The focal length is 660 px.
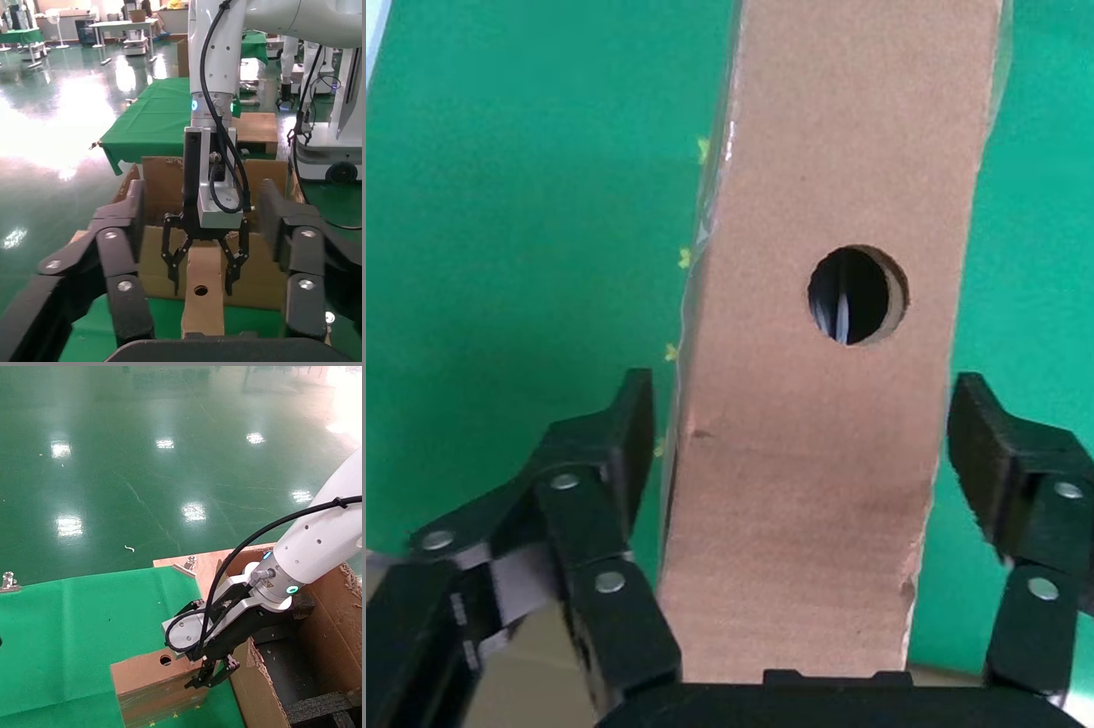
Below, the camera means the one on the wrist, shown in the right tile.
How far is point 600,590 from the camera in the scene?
89 millimetres

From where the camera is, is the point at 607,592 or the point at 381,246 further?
the point at 381,246

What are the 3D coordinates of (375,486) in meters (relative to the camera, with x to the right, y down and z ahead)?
(-0.194, 0.067, 0.372)

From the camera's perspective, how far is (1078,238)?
0.38 m

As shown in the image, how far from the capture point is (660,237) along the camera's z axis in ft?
1.22

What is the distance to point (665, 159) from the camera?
0.37 meters

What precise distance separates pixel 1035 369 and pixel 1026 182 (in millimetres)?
111

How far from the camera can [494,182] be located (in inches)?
14.60

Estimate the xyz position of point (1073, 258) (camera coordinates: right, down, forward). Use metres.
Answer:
(0.204, -0.063, 0.381)

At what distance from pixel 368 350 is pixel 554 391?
10.4 centimetres

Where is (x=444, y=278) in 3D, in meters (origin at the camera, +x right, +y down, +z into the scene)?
(-0.156, -0.047, 0.371)

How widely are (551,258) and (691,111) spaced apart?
113 mm

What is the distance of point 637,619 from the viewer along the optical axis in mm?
84

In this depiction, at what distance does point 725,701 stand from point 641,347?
1.013ft

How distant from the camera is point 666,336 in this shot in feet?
1.22

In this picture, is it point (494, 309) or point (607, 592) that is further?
point (494, 309)

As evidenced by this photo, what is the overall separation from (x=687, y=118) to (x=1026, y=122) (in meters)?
0.20

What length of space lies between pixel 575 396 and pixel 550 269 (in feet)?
0.23

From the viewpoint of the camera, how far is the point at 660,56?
371 mm

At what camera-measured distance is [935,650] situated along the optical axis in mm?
383

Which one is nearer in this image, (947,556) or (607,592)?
(607,592)
